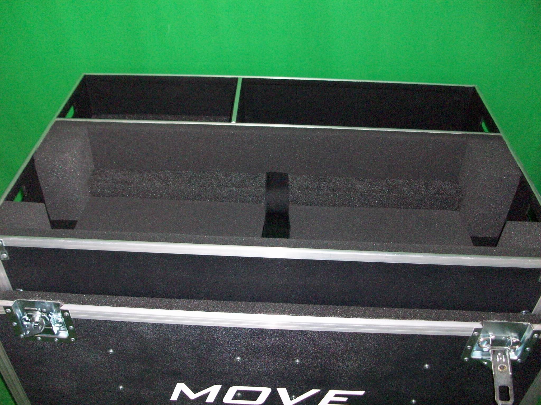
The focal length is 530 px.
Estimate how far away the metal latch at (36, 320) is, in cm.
94.3
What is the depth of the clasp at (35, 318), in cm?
94.3
